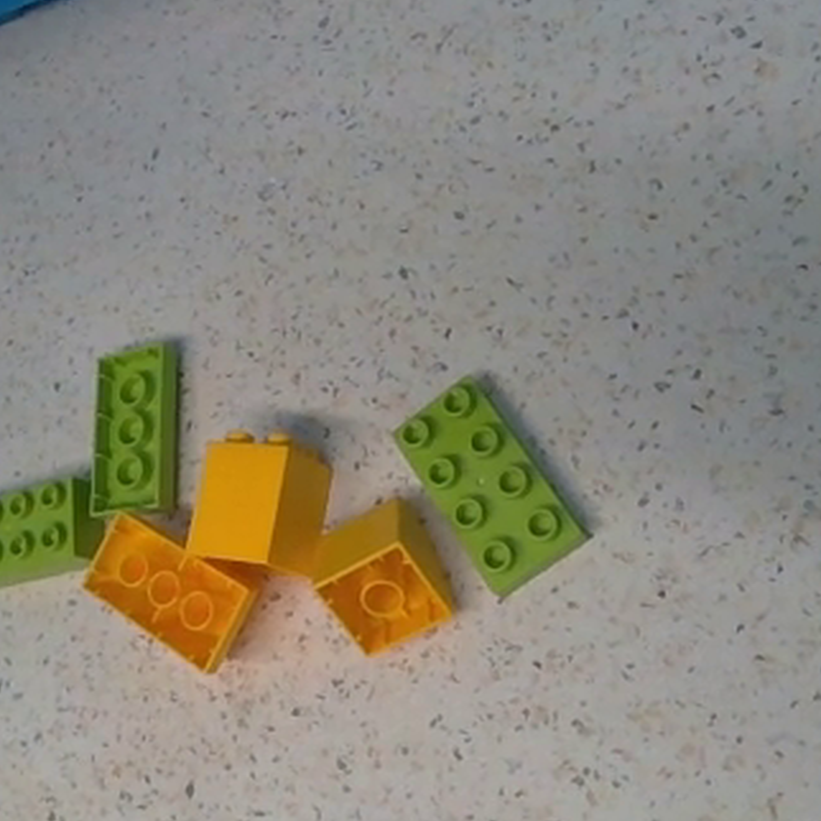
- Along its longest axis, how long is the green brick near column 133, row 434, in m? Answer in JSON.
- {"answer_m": 0.064}
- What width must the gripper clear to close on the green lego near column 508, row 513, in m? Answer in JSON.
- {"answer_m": 0.031}
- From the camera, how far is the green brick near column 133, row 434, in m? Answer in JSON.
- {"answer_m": 0.380}
